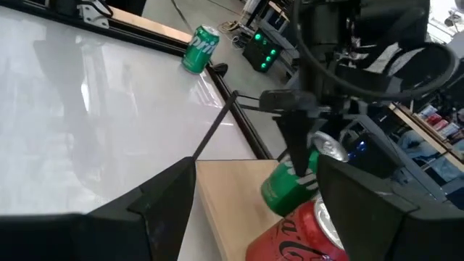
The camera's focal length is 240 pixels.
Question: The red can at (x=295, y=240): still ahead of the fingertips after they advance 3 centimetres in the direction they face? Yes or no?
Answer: Yes

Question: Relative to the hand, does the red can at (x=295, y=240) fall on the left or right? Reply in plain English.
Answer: Right, as far as I can tell.

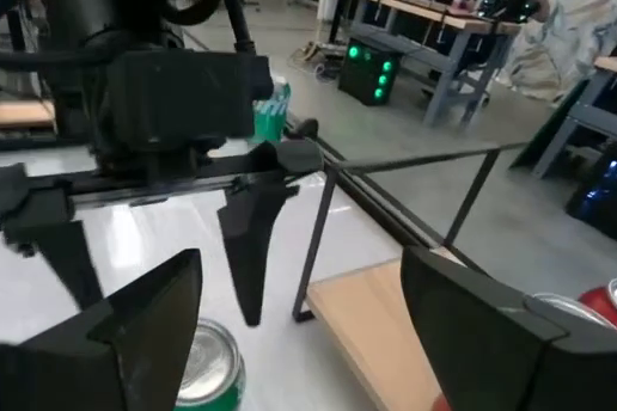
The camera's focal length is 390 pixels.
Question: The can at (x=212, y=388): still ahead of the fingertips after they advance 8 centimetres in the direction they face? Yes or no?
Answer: No

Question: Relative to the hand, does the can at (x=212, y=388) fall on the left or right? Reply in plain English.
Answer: Left, as far as I can tell.

